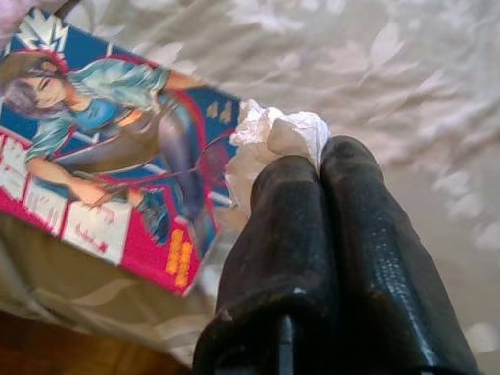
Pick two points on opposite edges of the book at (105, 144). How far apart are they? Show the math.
Actual size ≈ 14.4 cm
Edge pixels: (63, 240), (144, 60)
Apparent size = √((144 − 63)² + (240 − 60)²) = 197 px
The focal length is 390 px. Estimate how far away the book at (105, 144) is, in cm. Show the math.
Depth = focal length × actual size / apparent size = 390 × 14.4 / 197 = 28.5 cm
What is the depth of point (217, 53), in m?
0.324
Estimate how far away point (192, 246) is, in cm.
27.4
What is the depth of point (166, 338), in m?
0.288
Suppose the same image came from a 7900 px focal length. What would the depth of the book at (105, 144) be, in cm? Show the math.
Depth = focal length × actual size / apparent size = 7900 × 14.4 / 197 = 577.5 cm
